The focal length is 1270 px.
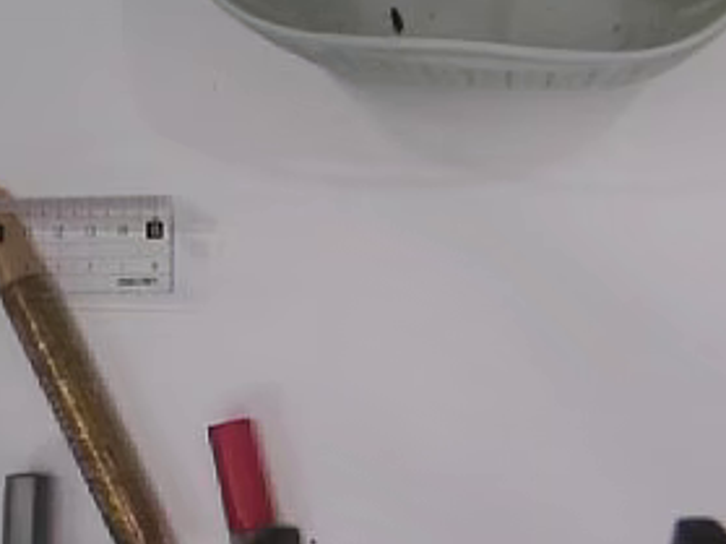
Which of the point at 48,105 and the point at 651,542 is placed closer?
the point at 651,542

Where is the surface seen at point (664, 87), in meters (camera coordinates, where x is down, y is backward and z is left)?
(-0.057, -0.389, -0.093)

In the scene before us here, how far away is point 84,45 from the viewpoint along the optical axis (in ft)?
1.363

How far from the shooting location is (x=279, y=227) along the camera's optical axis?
0.402m

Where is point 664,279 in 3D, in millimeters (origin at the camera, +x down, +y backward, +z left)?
(2, -384, -92)

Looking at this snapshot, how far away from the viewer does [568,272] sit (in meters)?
0.388

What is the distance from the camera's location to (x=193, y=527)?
39.9 cm

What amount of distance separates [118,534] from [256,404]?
0.055 metres

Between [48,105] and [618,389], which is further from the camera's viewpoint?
[48,105]

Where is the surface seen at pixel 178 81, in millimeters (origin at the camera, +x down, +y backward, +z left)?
(-60, -410, 57)

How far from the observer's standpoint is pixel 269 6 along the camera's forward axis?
362 millimetres

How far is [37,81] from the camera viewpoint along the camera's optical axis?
41.7 centimetres

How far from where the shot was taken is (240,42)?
408 mm

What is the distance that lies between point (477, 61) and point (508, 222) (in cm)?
8.7

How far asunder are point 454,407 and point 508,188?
70 millimetres

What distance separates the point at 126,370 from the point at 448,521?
0.110 metres

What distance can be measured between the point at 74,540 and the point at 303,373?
0.087 m

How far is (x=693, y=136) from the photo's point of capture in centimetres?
38.6

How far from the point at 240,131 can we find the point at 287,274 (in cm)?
4.7

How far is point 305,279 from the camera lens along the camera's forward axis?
0.399 meters
